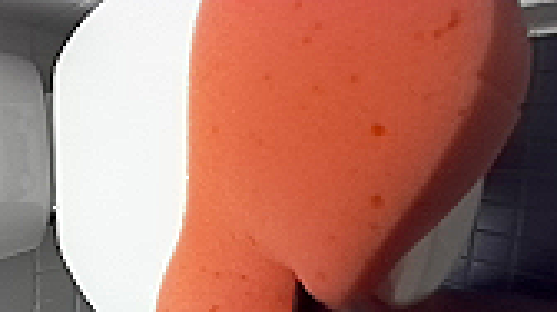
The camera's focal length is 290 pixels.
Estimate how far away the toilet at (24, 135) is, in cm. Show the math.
Physical span: about 32.5 cm
Edges: (24, 61), (24, 250)
Apparent span = 250 - 61 = 189 px
Depth = focal length * physical span / apparent span = 290 * 32.5 / 189 = 49.9 cm
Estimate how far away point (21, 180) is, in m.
0.460
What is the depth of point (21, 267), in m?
0.638
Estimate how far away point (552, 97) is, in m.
0.470
